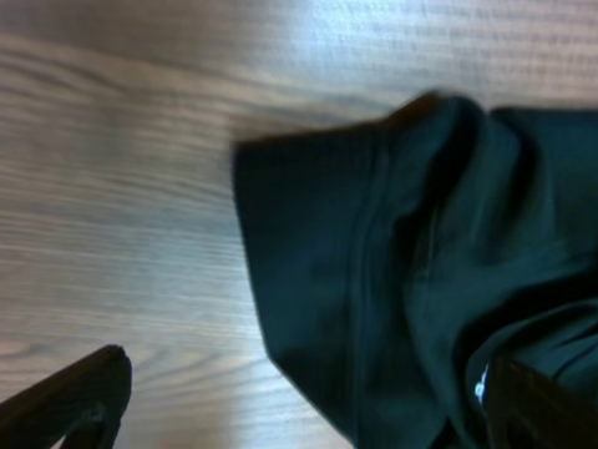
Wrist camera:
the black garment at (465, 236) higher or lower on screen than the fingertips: higher
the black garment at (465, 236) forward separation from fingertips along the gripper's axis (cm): 10.4
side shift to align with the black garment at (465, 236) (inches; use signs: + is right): 3.0
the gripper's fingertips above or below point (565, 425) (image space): above
